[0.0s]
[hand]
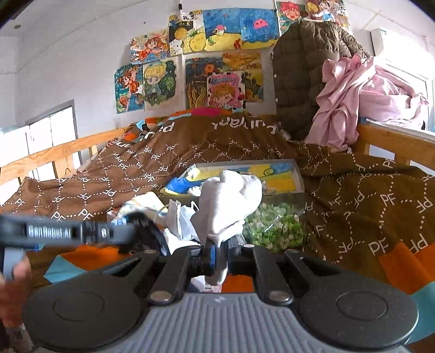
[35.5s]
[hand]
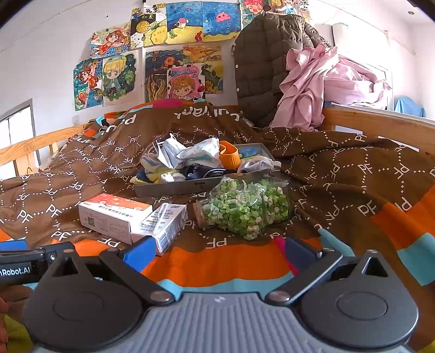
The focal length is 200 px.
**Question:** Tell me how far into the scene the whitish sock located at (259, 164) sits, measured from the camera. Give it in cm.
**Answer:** 43 cm

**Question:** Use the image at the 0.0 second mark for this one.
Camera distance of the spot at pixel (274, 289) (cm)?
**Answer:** 6 cm

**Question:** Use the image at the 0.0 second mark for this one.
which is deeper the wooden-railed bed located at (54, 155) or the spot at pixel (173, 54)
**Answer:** the spot at pixel (173, 54)

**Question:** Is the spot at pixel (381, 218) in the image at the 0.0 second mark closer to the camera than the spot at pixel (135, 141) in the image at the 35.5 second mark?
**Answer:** yes

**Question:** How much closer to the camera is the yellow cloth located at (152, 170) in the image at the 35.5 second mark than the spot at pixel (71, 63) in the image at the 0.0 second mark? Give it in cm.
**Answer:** 78 cm

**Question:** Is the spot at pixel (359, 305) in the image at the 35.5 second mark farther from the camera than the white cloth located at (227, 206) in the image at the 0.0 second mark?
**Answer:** no

